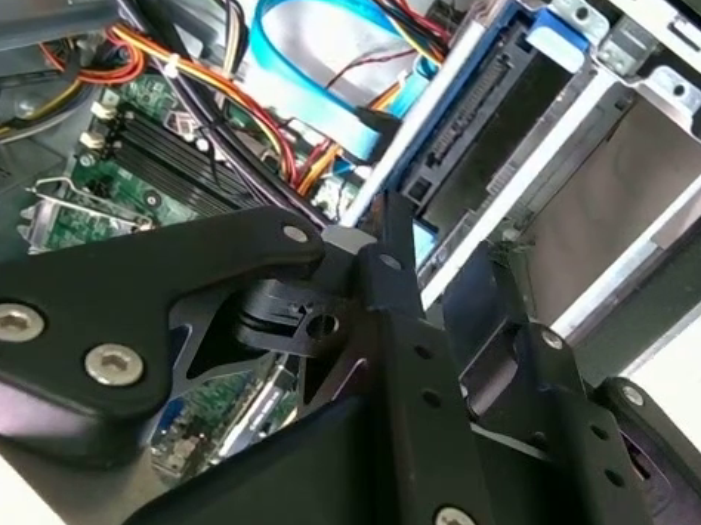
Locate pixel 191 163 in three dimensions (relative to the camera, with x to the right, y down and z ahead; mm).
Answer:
(-91, -57, 348)

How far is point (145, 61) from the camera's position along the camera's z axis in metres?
0.295

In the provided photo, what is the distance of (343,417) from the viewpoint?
81 mm

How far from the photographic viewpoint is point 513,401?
109mm

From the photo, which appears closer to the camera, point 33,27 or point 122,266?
point 122,266

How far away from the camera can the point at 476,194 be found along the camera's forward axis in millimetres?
192

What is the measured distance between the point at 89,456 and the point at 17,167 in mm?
335

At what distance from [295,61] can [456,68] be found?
17.4 centimetres

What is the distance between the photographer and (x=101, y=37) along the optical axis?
32.5cm

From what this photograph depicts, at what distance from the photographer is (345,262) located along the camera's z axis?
122 mm

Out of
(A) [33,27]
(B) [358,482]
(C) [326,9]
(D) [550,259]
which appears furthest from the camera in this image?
(C) [326,9]

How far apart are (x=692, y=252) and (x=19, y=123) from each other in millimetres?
345

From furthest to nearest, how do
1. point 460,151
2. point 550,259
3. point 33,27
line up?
point 550,259 > point 33,27 > point 460,151

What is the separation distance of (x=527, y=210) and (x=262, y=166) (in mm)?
160

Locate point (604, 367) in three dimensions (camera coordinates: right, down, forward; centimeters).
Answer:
(8.5, 3.5, 18.9)

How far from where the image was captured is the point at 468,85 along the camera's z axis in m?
0.182

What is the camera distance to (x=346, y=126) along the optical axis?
146mm

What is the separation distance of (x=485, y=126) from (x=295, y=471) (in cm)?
14.0

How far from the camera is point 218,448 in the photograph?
0.364 metres

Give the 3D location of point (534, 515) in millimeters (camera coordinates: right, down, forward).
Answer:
(25, 35, 78)

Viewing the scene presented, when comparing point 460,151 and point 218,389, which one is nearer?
point 460,151

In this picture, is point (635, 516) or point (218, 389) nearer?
point (635, 516)

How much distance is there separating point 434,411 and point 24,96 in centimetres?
36.7
